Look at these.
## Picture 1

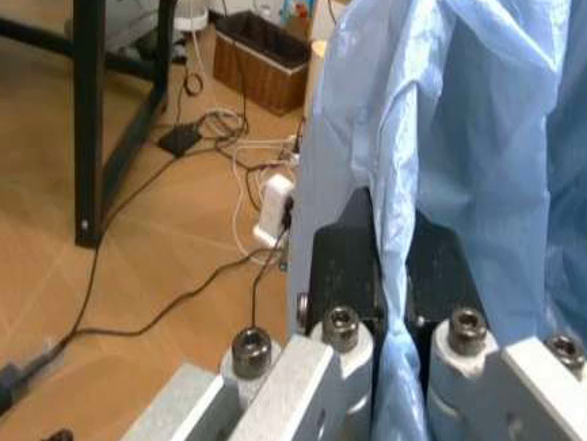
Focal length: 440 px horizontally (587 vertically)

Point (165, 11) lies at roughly 1.65 m from the camera.
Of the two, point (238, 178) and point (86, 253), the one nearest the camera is point (86, 253).
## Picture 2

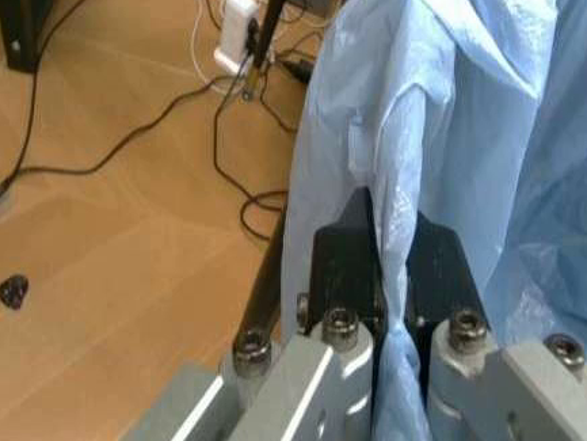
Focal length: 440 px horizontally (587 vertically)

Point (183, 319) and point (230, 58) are 0.62 m apart.
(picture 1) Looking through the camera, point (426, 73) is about 0.09 m away.
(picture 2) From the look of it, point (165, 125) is 1.15 m from the camera.
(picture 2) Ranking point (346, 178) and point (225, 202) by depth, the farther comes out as point (225, 202).
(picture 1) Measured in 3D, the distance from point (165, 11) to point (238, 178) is 0.53 m.
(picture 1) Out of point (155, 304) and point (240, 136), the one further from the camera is point (240, 136).
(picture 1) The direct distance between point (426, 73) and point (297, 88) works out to 2.03 m.
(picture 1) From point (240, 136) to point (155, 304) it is 0.81 m.
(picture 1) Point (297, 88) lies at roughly 2.07 m from the camera.
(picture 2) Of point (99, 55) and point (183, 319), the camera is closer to point (183, 319).
